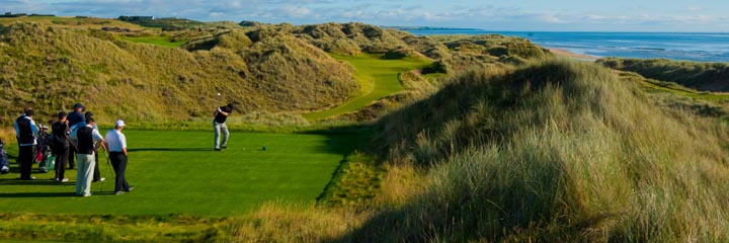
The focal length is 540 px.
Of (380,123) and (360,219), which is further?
(380,123)

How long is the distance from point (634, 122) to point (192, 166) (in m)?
10.4

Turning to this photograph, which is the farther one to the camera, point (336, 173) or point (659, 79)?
point (659, 79)

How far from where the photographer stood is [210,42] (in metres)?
48.8

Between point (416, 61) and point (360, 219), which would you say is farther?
point (416, 61)

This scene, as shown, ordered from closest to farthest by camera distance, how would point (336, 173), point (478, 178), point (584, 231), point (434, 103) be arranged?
point (584, 231) → point (478, 178) → point (336, 173) → point (434, 103)

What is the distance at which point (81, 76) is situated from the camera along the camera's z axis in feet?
108

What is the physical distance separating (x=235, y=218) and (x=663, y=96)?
82.3 feet

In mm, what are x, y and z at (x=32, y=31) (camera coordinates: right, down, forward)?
(-22024, -5952, 35656)

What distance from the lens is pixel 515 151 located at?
7.04 m

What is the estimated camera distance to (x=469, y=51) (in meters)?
78.6

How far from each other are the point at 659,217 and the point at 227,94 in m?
35.5

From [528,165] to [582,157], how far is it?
0.60 metres

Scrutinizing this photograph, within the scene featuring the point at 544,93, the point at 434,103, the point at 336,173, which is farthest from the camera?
the point at 434,103

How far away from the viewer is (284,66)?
43.1m

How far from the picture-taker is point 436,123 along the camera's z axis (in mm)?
16172

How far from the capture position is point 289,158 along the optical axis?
13.0 meters

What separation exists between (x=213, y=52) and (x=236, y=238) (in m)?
38.5

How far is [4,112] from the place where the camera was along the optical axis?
91.2 feet

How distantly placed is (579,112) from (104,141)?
10.5 m

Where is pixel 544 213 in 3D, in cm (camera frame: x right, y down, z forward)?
(177, 90, 528)

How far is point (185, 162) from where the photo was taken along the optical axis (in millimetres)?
12312

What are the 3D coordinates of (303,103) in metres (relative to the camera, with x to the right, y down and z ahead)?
(-4.39, -1.27, 38.44)
